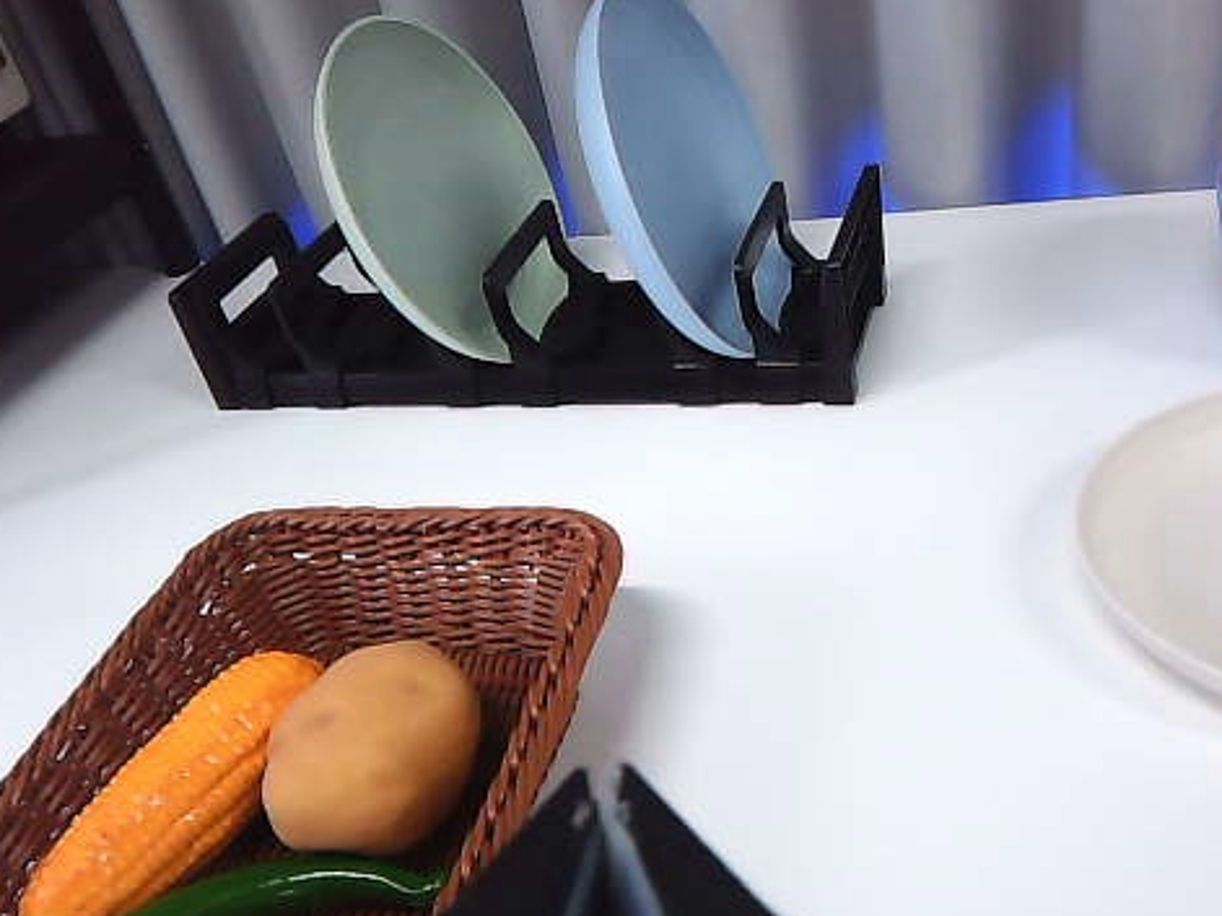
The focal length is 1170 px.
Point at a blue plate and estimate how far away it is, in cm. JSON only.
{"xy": [675, 149], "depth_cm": 62.5}
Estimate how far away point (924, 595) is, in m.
0.49
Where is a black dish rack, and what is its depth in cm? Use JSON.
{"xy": [636, 364], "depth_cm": 63.9}
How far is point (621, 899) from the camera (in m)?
0.11
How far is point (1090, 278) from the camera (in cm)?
65.1
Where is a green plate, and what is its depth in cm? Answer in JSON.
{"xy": [431, 172], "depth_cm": 67.0}
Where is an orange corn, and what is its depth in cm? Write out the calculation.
Location: (172, 795)
Endpoints: (125, 766), (213, 857)
Span in the image = sqrt((213 - 125)**2 + (857 - 766)**2) = 127 px
Actual span ~ 4.4 cm
Depth = focal length * actual span / span in the image = 1170 * 4.4 / 127 = 40.5 cm
